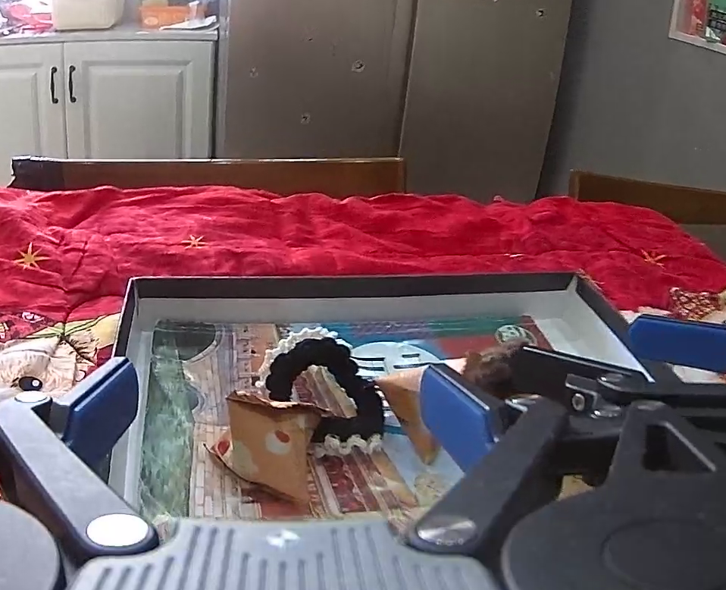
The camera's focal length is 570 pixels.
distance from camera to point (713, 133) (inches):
41.2
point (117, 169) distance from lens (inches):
23.3
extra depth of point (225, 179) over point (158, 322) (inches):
11.9
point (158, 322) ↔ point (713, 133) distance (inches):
47.9
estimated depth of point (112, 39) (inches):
54.4
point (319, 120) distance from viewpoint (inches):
52.2
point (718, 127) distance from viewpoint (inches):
40.5
